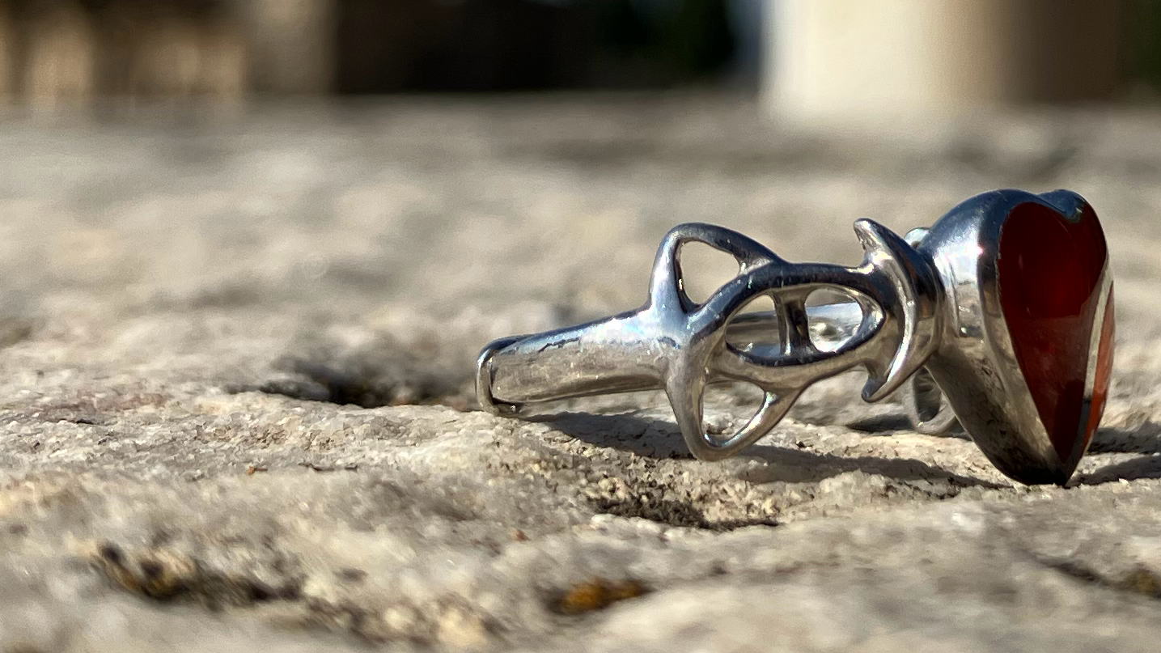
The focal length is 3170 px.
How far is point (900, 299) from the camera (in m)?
0.127
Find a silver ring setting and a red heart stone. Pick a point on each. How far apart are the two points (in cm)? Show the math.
Silver ring setting: at (868, 322), depth ≈ 13.0 cm
Red heart stone: at (1057, 319), depth ≈ 12.7 cm
Difference across the image ≈ 0.8 cm
Depth difference = 13.0 − 12.7 = 0.3 cm
Distance = √(difference across the image² + depth difference²) = √(0.8² + 0.3²) = 0.9 cm
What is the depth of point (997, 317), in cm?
12.5
